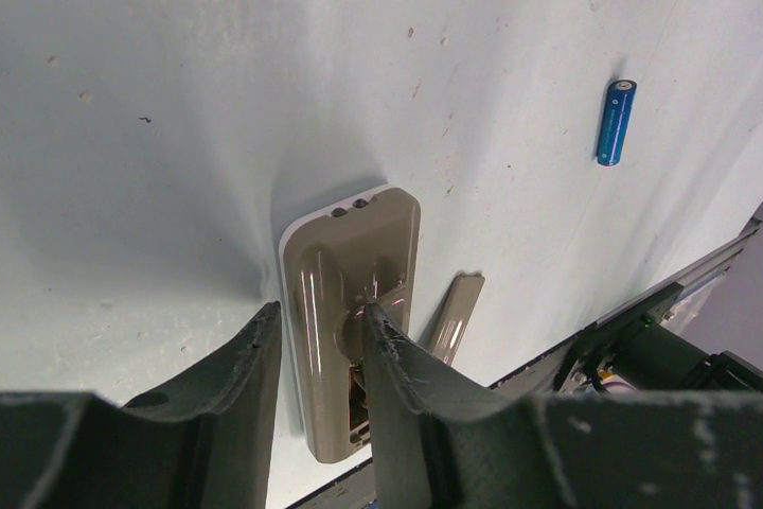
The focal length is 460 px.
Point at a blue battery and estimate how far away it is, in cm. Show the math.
Location: (621, 90)
Edges: (604, 164), (623, 79)
Apparent span = √((623 - 604)² + (164 - 79)²) = 87 px
True span ≈ 4.2 cm
Distance = focal length · true span / apparent span = 460 · 4.2 / 87 = 22.2 cm
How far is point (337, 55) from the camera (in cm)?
12.1
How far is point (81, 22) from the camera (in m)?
0.086
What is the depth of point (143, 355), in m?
0.137
